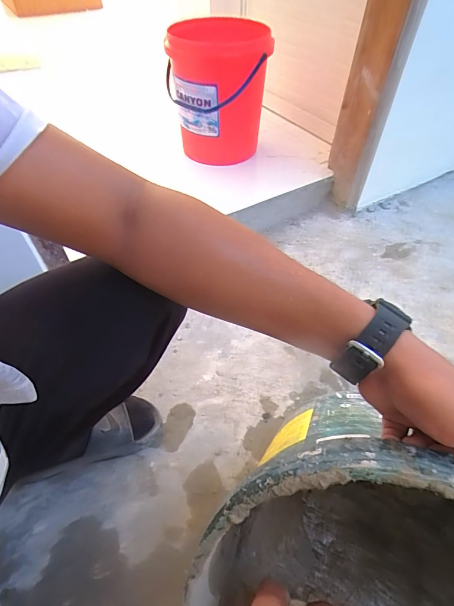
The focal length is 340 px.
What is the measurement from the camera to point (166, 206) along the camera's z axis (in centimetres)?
28.9

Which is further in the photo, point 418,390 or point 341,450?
point 341,450

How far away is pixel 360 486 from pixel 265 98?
1.365 metres

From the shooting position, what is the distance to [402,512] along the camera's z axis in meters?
0.417

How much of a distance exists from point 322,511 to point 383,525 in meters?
0.072

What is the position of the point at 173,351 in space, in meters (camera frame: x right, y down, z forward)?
(-0.120, 0.108, 0.769)

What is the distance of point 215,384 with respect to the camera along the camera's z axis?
723 millimetres

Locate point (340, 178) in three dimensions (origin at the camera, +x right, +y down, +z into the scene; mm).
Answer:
(363, -397, 1094)

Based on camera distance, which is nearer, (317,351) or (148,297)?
(317,351)

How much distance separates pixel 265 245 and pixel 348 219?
2.997 feet

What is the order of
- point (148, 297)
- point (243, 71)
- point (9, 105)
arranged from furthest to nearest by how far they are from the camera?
point (243, 71)
point (148, 297)
point (9, 105)

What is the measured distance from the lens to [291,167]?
1.111 meters

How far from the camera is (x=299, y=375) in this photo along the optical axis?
0.738m

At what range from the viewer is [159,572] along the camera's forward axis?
0.524 metres

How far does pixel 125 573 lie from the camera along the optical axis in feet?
1.720

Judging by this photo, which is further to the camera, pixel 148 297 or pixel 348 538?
pixel 348 538

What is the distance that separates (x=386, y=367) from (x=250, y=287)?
0.113 metres

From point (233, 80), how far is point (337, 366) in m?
0.845

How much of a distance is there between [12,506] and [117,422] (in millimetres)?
214

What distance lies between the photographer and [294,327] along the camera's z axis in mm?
270

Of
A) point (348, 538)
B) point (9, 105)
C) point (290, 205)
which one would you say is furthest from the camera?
point (290, 205)

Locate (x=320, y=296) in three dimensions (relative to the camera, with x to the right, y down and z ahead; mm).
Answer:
(72, -5, 264)

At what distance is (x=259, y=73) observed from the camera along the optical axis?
0.876 metres
